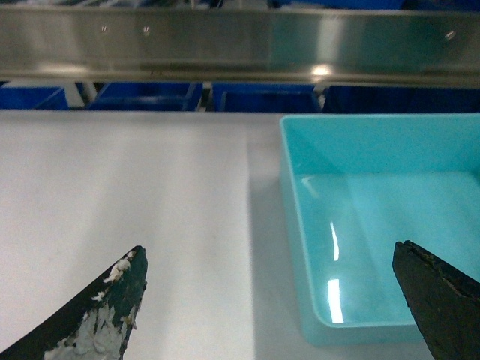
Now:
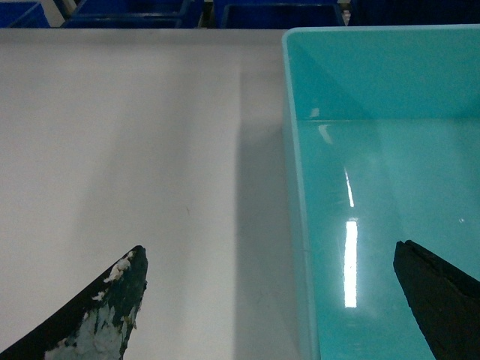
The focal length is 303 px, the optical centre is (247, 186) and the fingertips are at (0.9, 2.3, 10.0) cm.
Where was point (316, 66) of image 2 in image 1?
[304, 140]
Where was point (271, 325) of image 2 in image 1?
[280, 314]
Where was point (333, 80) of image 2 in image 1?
[317, 149]
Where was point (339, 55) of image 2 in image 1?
[322, 133]
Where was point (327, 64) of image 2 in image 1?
[313, 138]
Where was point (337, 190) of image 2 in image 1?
[323, 222]
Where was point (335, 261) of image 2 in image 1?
[326, 268]
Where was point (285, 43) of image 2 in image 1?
[282, 124]
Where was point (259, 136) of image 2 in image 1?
[262, 186]
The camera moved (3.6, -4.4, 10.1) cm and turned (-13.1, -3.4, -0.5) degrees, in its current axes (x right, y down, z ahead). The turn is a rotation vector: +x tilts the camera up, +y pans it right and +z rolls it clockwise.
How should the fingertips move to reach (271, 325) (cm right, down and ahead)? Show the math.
In image 1: (280, 314)
Lens distortion: small
Without the rotation = (280, 314) rotated by (13.1, 3.4, 0.5) degrees = (295, 239)
Disparity in y = 239 − 325 = -86 px
Pixels from centre = 239 − 186 = 53 px
Depth = (focal length × move down − pixels from centre × move ahead) ÷ disparity = (303 × (-4.4) − 53 × 10.1) ÷ (-86) = (-1333.2 − 535.3) ÷ (-86) = -1868.5 ÷ (-86) = 21.7 cm
Right of the camera = (x − centre x) × depth ÷ focal length = (271 − 247) × 21.7 ÷ 303 = 1.7 cm
Down from the camera = (y − centre y) × depth ÷ focal length = (325 − 186) × 21.7 ÷ 303 = 10.0 cm
From the fingertips = (right, down, depth) − fingertips = (1.7, 10.0, 21.7) − (0.9, 2.3, 10.0) = (0.8, 7.7, 11.7) cm
Is that point where the fingertips would close? no
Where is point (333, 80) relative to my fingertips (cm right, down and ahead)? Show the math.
In image 1: (317, 149)
Lens distortion: small
Without the rotation = (317, 149) rotated by (13.1, 3.4, 0.5) degrees = (342, 75)
Disparity in x = 342 − 333 = 9 px, too small to triangulate
Depth by eye ≈ 26.2 cm
Right of the camera = (x − centre x) × depth ÷ focal length = (333 − 247) × 26.2 ÷ 303 = 7.4 cm
Down from the camera = (y − centre y) × depth ÷ focal length = (80 − 186) × 26.2 ÷ 303 = -9.2 cm
From the fingertips = (right, down, depth) − fingertips = (7.4, -9.2, 26.2) − (0.9, 2.3, 10.0) = (6.5, -11.5, 16.2) cm
Is that point where the fingertips would close? no
